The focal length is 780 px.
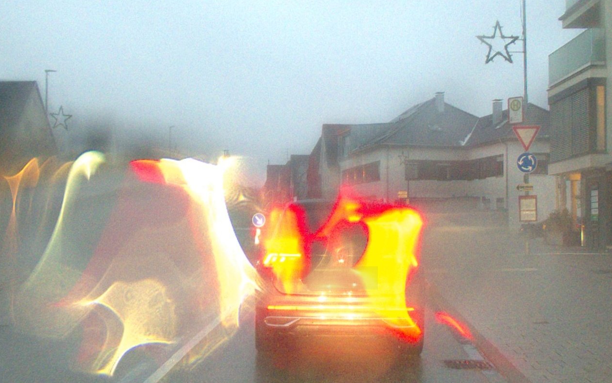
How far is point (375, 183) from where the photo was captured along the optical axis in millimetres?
71638

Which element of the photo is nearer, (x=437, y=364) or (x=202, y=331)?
(x=437, y=364)

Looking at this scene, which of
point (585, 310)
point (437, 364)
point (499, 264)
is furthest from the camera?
point (499, 264)

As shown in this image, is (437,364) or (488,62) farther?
(488,62)

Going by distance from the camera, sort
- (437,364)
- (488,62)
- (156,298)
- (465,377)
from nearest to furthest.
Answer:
1. (465,377)
2. (437,364)
3. (156,298)
4. (488,62)

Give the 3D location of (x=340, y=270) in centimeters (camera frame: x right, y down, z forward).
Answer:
(34, 74, 766)

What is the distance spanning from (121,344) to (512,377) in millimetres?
4317

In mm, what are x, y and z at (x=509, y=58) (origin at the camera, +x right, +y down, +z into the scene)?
(6016, -3731, 23205)

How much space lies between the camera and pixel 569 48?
22.5 meters

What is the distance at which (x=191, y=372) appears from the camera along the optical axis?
751cm

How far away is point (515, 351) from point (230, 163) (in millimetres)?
18121

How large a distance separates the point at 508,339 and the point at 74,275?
10.7m

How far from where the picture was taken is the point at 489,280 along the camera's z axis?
15336 millimetres

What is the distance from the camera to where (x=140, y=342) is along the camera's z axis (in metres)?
9.02

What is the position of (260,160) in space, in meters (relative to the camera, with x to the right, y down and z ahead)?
(-1.52, -0.96, 25.80)

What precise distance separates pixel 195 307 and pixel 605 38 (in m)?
22.7

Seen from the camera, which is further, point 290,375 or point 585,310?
point 585,310

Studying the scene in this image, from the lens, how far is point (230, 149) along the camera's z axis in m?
25.8

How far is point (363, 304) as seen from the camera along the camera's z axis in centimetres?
755

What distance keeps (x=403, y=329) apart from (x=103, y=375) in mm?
2875

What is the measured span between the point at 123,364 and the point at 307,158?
2.66m

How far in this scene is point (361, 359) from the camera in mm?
7758

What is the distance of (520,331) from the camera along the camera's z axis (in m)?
9.66
